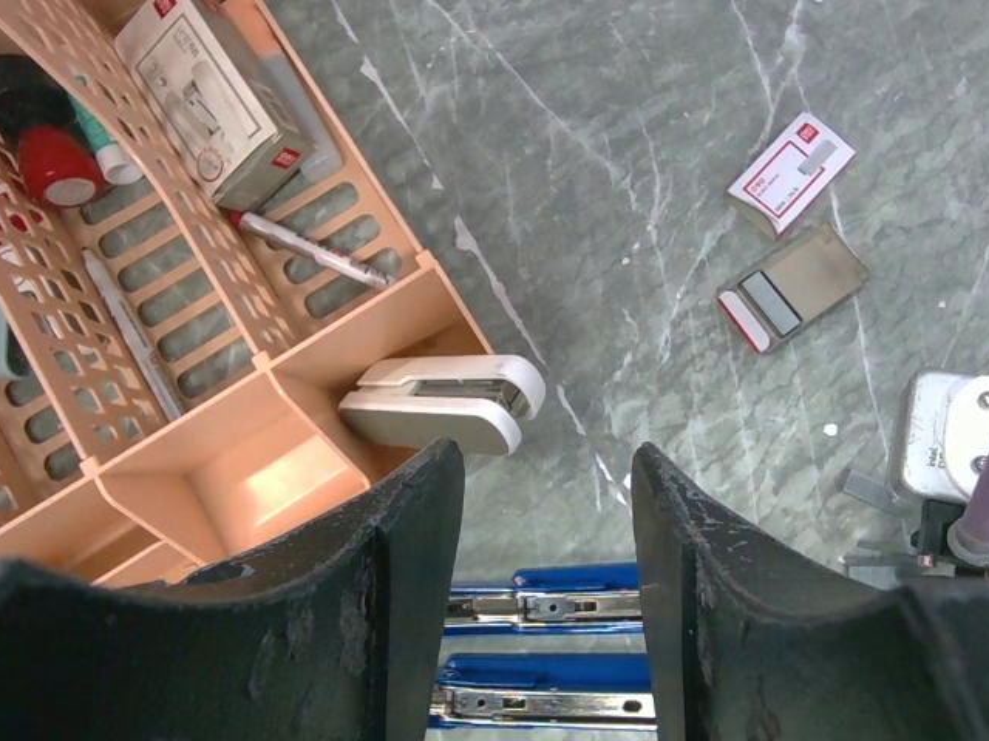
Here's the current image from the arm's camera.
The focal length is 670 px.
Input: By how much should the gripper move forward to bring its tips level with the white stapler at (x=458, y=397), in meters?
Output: 0.101 m.
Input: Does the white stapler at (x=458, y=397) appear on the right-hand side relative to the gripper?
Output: Nope.
